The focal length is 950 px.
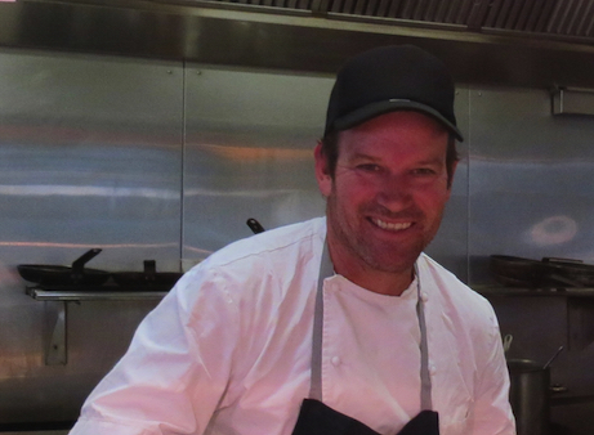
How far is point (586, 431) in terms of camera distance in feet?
11.1

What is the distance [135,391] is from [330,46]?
6.58 feet

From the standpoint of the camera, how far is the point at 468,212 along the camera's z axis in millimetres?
3668

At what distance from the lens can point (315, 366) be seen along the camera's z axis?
171 centimetres

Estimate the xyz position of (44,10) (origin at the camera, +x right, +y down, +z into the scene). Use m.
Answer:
(-0.78, -0.64, 3.06)

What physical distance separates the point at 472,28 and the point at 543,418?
1422mm

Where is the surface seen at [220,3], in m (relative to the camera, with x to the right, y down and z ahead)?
(-0.24, -0.70, 3.19)

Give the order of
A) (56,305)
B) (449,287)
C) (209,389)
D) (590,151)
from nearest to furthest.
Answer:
(209,389) < (449,287) < (56,305) < (590,151)

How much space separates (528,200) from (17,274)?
76.6 inches

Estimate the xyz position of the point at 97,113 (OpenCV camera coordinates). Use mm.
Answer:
(-665, -344, 3279)

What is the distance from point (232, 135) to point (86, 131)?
496 millimetres

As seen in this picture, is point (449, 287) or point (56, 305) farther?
point (56, 305)

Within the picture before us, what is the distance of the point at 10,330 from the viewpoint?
3.16 meters

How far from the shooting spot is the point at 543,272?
136 inches

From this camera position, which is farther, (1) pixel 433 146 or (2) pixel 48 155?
(2) pixel 48 155

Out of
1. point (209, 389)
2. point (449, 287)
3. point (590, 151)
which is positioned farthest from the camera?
point (590, 151)

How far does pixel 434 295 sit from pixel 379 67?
0.52m

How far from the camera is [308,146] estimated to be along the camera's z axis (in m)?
3.50

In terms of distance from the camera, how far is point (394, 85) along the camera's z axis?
1624mm

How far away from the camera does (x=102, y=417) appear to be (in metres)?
1.55

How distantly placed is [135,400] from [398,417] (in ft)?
1.62

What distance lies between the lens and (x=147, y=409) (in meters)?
1.57

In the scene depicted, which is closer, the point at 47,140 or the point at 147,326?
the point at 147,326
